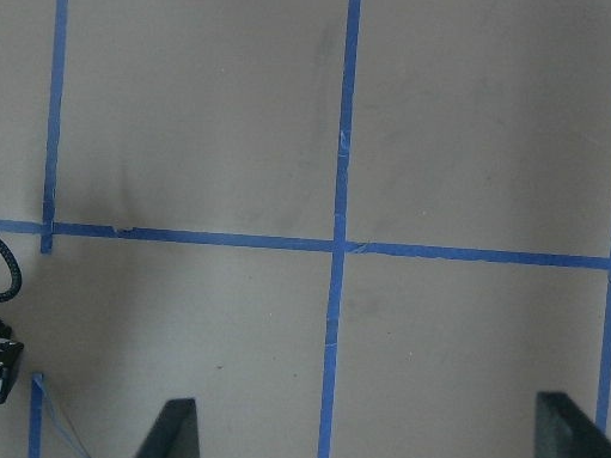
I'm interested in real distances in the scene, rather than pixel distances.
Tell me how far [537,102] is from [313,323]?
0.268 metres

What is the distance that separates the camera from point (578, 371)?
47.9 centimetres

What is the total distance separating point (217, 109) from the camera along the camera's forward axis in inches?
18.45

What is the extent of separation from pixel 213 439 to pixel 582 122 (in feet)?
1.368

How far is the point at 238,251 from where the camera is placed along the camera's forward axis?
0.476 metres

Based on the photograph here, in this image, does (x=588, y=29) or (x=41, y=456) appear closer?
(x=588, y=29)

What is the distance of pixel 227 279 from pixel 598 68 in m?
0.364

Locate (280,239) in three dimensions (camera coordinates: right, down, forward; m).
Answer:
(-0.021, 0.009, 0.475)

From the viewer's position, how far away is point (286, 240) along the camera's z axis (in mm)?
475

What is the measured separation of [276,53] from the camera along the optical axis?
0.465m

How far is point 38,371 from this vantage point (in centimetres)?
48.5

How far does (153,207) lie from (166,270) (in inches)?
2.16

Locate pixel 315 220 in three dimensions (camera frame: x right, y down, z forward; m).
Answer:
(0.008, -0.007, 0.474)

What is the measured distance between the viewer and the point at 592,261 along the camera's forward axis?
47.3 cm

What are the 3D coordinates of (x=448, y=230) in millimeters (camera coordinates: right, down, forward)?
(123, 1, 473)

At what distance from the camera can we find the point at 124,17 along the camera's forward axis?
46.4cm

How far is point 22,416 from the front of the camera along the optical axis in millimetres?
488

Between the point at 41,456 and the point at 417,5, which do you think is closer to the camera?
the point at 417,5

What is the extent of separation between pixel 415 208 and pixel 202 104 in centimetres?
20.1
